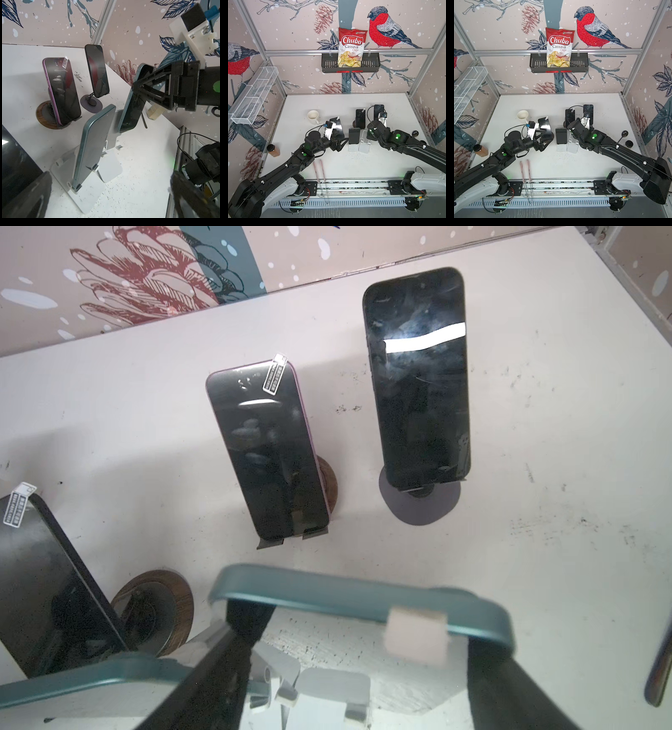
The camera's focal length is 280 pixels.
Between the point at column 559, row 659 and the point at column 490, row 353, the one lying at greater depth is the point at column 490, row 353.
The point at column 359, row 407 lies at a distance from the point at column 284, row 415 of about 14.4 cm.
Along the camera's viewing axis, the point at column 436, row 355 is 20.2 cm out.
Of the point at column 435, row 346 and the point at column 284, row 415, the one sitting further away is the point at column 284, row 415.
